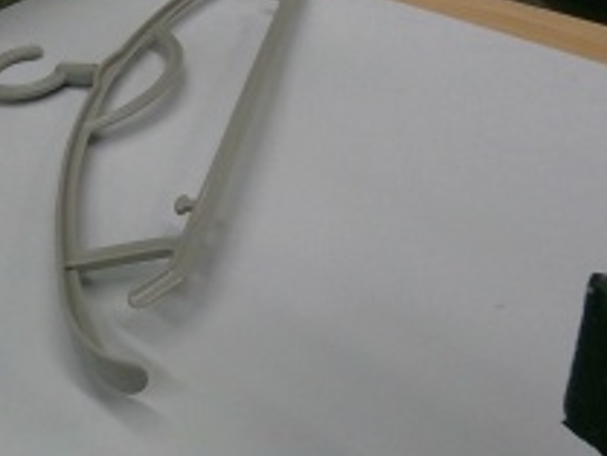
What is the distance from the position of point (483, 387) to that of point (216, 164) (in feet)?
0.50

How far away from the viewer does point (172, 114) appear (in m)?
0.36

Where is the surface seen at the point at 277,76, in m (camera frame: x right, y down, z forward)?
(-0.017, -0.093, 0.394)

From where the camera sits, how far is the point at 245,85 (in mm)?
352

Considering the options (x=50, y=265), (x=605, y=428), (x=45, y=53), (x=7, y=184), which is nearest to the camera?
(x=605, y=428)

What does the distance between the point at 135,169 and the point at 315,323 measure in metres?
0.13

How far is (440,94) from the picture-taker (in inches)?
15.27

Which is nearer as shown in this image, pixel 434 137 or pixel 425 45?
pixel 434 137

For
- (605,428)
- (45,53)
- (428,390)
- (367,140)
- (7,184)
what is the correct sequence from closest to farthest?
(605,428)
(428,390)
(7,184)
(367,140)
(45,53)

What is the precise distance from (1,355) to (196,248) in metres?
0.09

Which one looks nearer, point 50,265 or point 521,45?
point 50,265

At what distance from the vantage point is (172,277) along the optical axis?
251mm

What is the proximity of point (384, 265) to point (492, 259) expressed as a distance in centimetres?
4.8

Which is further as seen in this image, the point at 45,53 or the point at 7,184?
the point at 45,53

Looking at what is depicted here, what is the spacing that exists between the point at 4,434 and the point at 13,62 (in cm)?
27.1

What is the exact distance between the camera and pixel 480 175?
13.22 inches

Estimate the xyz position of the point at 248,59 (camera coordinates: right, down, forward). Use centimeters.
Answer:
(-3.7, -10.7, 40.8)

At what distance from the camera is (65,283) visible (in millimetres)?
250

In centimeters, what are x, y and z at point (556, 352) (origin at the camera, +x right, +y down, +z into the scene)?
(9.7, 4.9, 25.9)

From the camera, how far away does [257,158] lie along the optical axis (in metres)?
0.34

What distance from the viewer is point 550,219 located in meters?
0.32

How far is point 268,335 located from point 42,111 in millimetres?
208

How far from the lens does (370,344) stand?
0.26m
